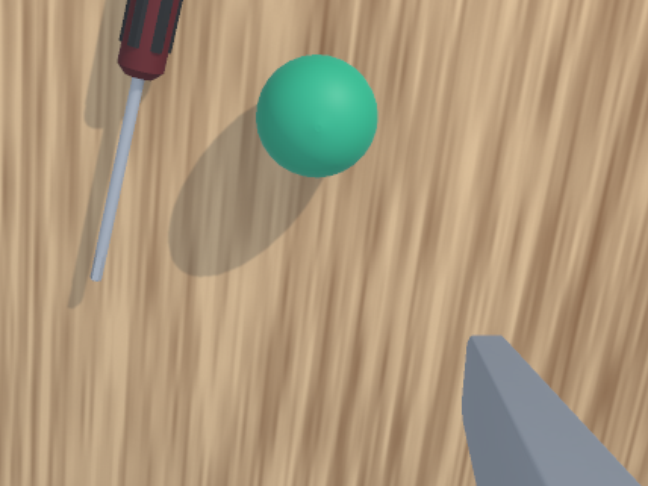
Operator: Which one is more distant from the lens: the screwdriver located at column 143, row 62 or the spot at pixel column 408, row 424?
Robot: the spot at pixel column 408, row 424
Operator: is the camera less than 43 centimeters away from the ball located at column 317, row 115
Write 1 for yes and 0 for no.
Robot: 1
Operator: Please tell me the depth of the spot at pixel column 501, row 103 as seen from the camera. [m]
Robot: 0.305 meters
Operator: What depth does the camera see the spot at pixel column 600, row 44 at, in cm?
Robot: 30.0 centimeters
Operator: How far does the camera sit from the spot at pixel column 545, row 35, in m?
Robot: 0.298 meters
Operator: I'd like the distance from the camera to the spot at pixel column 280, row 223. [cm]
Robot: 31.6 centimeters
